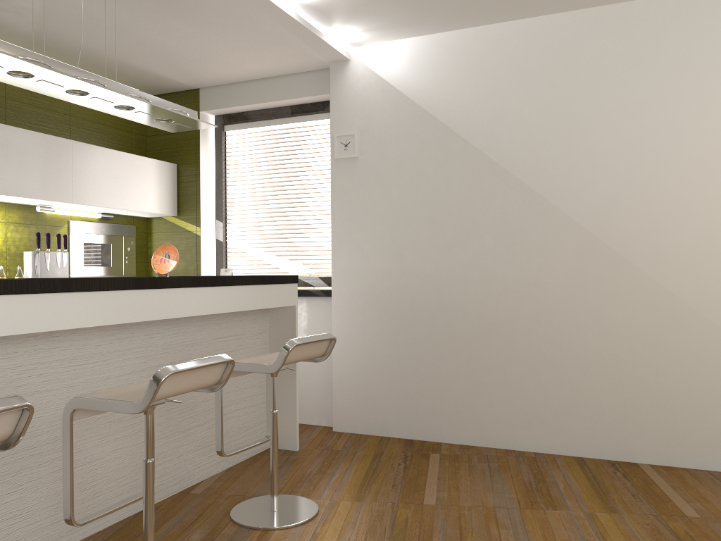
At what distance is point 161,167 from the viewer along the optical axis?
5.03 meters

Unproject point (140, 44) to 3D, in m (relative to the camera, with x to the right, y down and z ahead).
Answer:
(-1.46, -1.49, 4.13)

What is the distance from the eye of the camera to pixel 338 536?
107 inches

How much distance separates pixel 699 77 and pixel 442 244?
1784 mm

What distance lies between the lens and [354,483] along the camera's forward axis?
134 inches

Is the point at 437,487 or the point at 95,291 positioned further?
the point at 437,487

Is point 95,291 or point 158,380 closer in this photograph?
point 158,380

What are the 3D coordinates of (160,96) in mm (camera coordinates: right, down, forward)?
(-1698, -1471, 5293)

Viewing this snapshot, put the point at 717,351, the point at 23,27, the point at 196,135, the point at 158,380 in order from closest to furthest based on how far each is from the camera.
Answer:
the point at 158,380, the point at 717,351, the point at 23,27, the point at 196,135

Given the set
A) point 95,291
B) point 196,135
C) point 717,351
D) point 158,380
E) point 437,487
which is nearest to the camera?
point 158,380

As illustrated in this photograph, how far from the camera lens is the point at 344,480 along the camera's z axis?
3.44m

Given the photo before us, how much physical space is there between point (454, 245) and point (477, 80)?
1089 mm

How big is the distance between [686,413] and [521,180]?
66.1 inches

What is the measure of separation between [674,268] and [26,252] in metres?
4.10

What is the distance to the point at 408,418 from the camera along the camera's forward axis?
4.29 metres

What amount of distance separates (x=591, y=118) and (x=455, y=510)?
243 cm

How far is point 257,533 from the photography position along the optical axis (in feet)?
9.04

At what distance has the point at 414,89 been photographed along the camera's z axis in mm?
4271

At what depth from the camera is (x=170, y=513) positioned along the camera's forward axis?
9.84 feet

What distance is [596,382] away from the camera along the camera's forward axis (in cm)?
380

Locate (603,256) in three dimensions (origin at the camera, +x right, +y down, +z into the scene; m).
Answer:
(1.47, -0.09, 3.79)

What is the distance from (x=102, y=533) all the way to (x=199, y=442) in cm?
75

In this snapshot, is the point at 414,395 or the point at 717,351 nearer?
the point at 717,351
